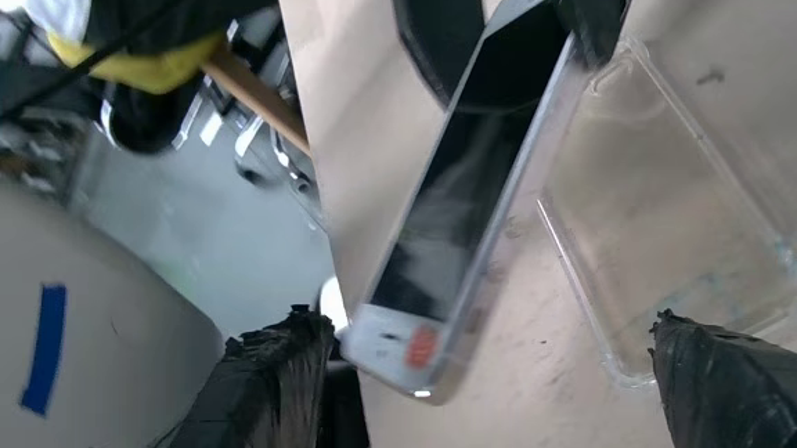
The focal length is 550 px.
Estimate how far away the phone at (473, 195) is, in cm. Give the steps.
True size ≈ 9.8 cm
Edges: (388, 383), (556, 14)
Size in the image = √((556 - 388)² + (383 - 14)²) = 405 px
Depth = focal length × true size / size in the image = 550 × 9.8 / 405 = 13.3 cm
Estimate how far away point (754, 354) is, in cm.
7.6
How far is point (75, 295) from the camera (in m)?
0.23
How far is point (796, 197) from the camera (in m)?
0.15
